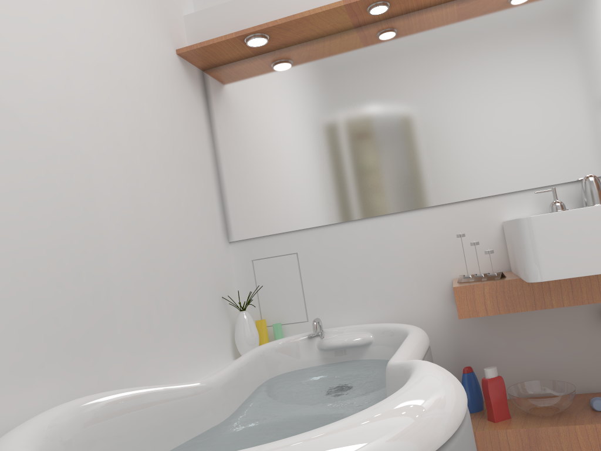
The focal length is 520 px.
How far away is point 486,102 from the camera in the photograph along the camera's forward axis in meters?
2.27

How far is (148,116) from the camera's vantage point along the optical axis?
6.79 feet

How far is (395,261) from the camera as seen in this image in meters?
2.38

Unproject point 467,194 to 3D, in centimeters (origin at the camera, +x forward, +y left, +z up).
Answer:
(229, -73, 14)

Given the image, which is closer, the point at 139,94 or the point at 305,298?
the point at 139,94

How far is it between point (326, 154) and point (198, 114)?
2.14ft

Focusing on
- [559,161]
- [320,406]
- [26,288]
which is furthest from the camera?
[559,161]

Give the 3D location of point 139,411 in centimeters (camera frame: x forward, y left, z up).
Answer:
(143, 44, -51)

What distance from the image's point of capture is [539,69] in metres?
2.21

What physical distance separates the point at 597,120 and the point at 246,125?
156cm

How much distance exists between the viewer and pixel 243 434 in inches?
59.0

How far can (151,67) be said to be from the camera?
216 centimetres

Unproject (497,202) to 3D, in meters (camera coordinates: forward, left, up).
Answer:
(2.26, -0.86, 0.10)

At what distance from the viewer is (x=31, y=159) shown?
4.73 ft

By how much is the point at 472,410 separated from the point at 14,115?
76.9 inches

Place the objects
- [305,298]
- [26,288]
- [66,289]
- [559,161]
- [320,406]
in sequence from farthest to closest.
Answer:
[305,298] → [559,161] → [320,406] → [66,289] → [26,288]

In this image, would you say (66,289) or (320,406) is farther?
(320,406)

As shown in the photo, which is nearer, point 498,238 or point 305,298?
point 498,238

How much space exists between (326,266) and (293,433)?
1.11 metres

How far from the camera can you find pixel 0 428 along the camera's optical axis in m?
1.21

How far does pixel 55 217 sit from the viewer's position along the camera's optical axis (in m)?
1.49

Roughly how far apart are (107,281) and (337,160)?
1.22m

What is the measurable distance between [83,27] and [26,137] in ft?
1.76
